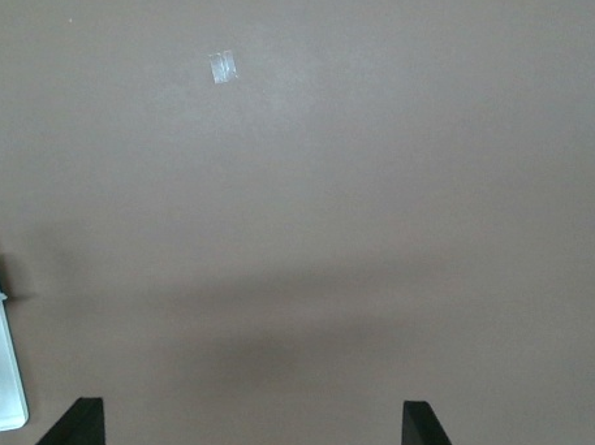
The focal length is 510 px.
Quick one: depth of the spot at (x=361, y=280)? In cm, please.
55.8
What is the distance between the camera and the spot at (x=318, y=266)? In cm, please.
55.4
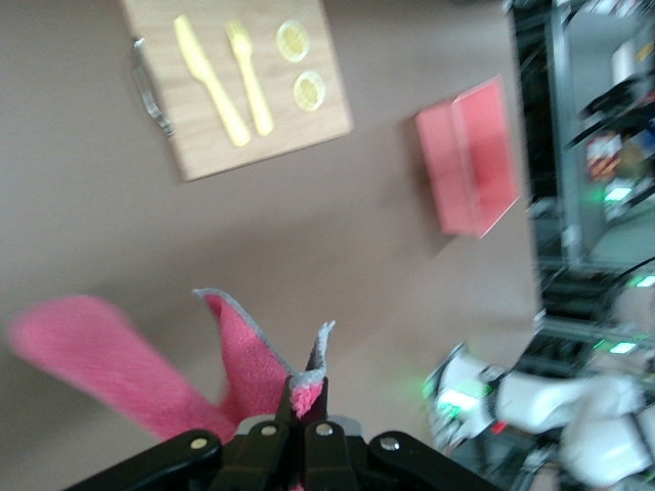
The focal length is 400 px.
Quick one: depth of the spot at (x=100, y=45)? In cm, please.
45.5
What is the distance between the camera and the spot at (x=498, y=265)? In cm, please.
125.7
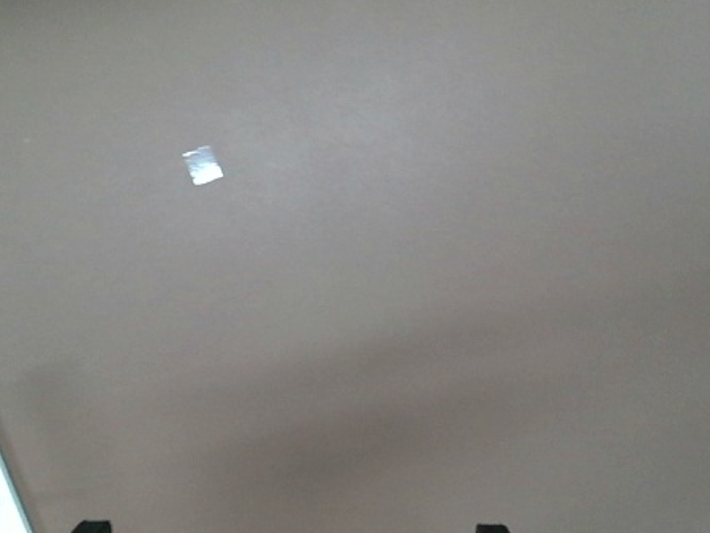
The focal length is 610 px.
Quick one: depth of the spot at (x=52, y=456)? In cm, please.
58.1
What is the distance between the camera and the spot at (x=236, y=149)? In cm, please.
56.7
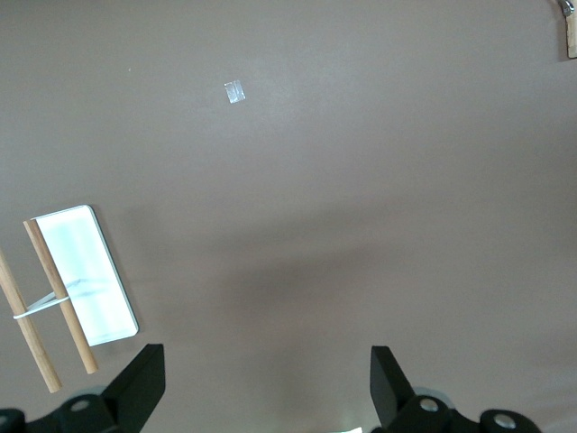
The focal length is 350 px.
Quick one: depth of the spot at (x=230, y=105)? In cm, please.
54.7
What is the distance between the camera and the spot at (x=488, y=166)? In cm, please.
57.1
